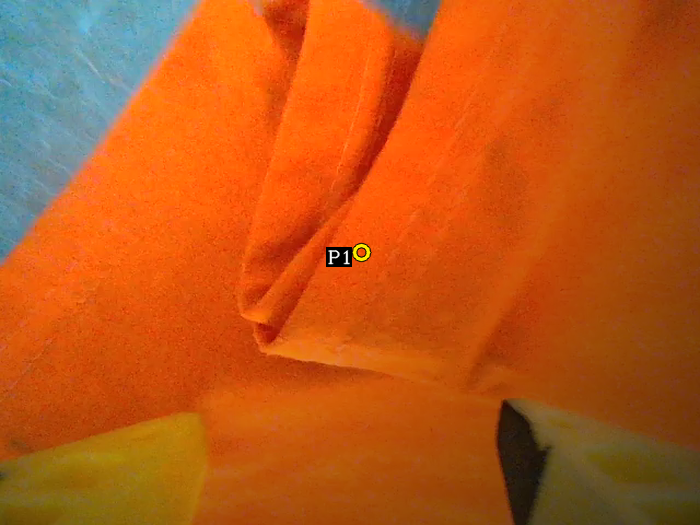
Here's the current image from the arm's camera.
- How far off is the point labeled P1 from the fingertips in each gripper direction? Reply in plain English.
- 0.2 cm to the right, 3.3 cm up and 1.8 cm forward from the fingertips.
